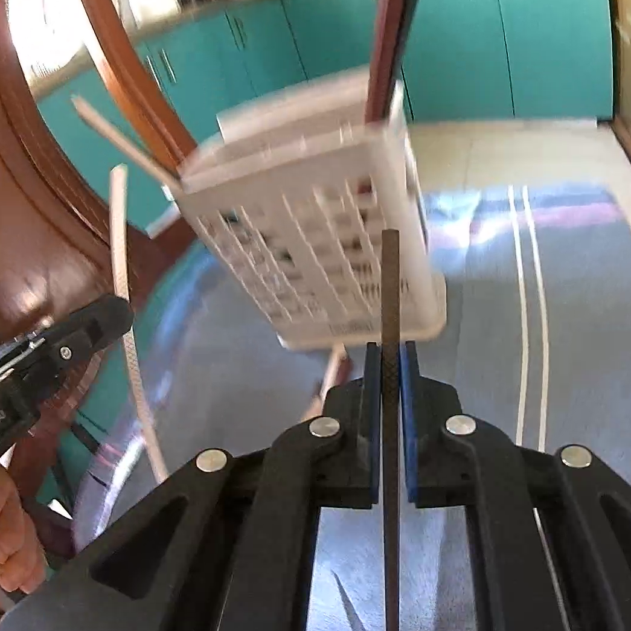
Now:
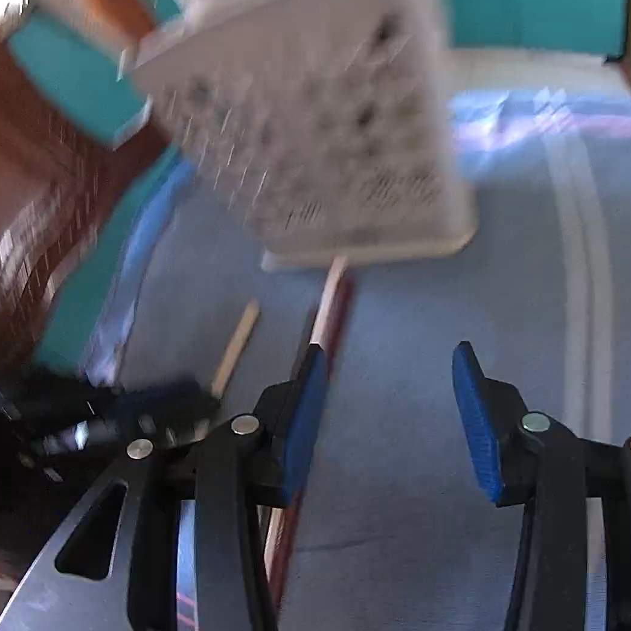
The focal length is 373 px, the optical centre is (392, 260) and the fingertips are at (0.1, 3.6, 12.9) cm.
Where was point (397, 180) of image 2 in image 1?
[382, 287]
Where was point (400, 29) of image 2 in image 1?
[376, 186]
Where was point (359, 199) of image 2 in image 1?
[353, 301]
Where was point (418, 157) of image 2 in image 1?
[397, 272]
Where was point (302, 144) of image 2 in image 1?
[307, 262]
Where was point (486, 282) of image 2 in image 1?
[454, 360]
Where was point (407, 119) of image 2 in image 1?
[386, 246]
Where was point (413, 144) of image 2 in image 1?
[392, 262]
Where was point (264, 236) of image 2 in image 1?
[279, 325]
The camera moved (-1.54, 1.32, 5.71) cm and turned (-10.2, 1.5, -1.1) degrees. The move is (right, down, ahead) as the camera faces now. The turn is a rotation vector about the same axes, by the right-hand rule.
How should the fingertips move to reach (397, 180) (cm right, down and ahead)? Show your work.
Match in image 1: (382, 287)
Lens distortion: small
With the camera's turn undone = (382, 287) rotated by (10.2, -1.5, 1.1) degrees = (372, 220)
Parallax in y = 220 - 180 = 40 px
Pixels from centre = 220 - 260 = -40 px
Depth = (focal length × move down - pixels from centre × move ahead) / parallax = (373 × 1.32 - (-40) × 5.71) / 40 = (492.36 - (-228.4)) / 40 = 720.76 / 40 = 18.0 cm
Right of the camera = (x - centre x) × depth / focal length = (397 - 392) × 18.0 / 373 = 0.2 cm
Down from the camera = (y - centre y) × depth / focal length = (180 - 260) × 18.0 / 373 = -3.9 cm
Offset = (right, down, depth) - fingertips = (0.2, -3.9, 18.0) - (0.1, 3.6, 12.9) = (0.1, -7.5, 5.1) cm
Is that point where the fingertips would close? no
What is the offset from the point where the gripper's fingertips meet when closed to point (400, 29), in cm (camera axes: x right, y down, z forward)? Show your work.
Match in image 1: (376, 186)
Lens distortion: too large to triangulate
Estimated depth ≈ 11.4 cm
Right of the camera ≈ 0.3 cm
Down from the camera ≈ -8.2 cm
Offset = (right, down, depth) - fingertips = (0.3, -8.2, 11.4) - (0.1, 3.6, 12.9) = (0.2, -11.8, -1.5) cm
Is that point where the fingertips would close? no
